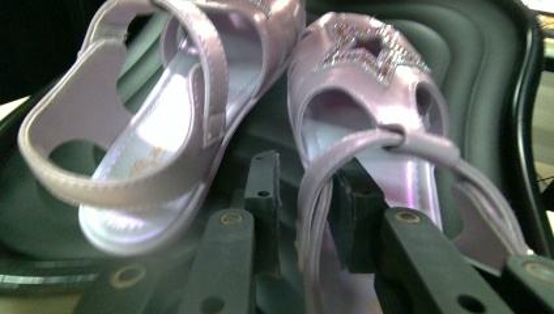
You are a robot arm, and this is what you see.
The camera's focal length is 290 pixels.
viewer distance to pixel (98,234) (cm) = 11.7
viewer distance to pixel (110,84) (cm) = 12.2
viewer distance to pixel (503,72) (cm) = 17.5
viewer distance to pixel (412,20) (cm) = 20.5
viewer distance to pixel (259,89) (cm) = 15.3
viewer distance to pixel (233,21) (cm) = 16.2
